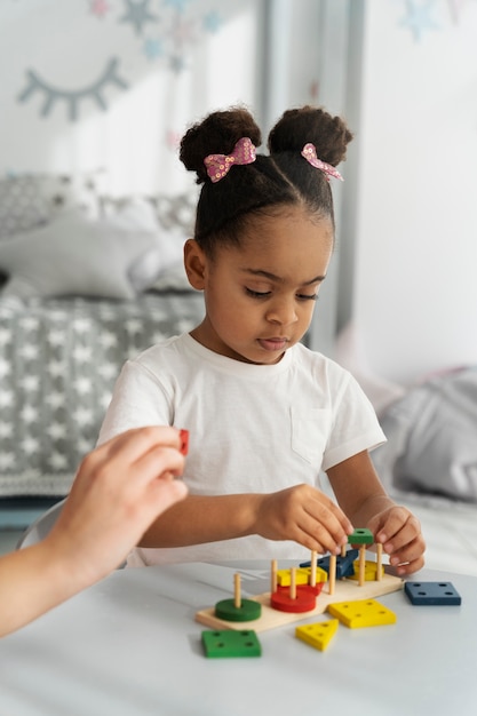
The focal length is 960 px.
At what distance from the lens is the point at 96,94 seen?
13.2 ft

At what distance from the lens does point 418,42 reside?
3074 mm

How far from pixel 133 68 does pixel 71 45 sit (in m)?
0.27

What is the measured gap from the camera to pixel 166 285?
3207mm

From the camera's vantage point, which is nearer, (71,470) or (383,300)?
(71,470)

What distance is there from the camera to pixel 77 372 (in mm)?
2688

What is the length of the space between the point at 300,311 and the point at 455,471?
1.72m

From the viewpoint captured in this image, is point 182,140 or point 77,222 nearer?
point 182,140

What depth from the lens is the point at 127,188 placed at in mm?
4113

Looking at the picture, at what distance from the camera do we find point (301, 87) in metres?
3.54

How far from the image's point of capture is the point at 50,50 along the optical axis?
398 cm

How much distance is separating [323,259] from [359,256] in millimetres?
2186

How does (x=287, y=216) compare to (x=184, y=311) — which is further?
(x=184, y=311)

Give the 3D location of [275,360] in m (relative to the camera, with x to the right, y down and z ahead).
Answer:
(0.05, 0.00, 1.23)

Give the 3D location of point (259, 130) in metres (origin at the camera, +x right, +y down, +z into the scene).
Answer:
(0.03, -0.28, 1.19)

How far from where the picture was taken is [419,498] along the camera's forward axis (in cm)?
270

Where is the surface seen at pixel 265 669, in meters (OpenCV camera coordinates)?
(0.02, 0.23, 0.72)

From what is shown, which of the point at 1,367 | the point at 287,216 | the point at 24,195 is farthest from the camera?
the point at 24,195

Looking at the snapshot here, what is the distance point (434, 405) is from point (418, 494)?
0.28m

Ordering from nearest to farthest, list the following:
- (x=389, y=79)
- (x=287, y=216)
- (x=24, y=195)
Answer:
(x=287, y=216) → (x=389, y=79) → (x=24, y=195)

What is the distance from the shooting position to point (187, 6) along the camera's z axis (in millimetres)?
4051

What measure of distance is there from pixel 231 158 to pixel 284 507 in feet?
1.54

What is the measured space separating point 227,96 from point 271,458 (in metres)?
3.23
